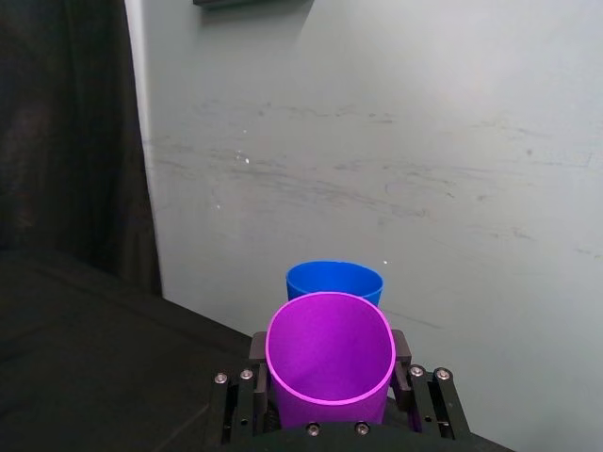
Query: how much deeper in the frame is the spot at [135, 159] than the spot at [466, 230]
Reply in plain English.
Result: The spot at [135, 159] is farther from the camera than the spot at [466, 230] by 34.0 cm.
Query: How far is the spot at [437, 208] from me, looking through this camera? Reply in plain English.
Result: The scene depth at the spot at [437, 208] is 58.4 cm.
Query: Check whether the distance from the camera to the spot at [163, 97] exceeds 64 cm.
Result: yep
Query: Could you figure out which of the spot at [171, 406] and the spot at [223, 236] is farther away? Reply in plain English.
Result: Checking the spot at [171, 406] against the spot at [223, 236], the farther from the camera turns out to be the spot at [223, 236].
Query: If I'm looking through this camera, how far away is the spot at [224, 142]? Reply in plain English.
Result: The camera sees the spot at [224, 142] at a depth of 80.9 cm.
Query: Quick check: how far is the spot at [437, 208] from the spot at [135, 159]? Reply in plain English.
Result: The distance separating the spot at [437, 208] and the spot at [135, 159] is roughly 71.4 cm.
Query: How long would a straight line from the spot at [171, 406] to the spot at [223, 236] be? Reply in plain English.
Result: As the crow flies, the spot at [171, 406] to the spot at [223, 236] is 54.1 cm.
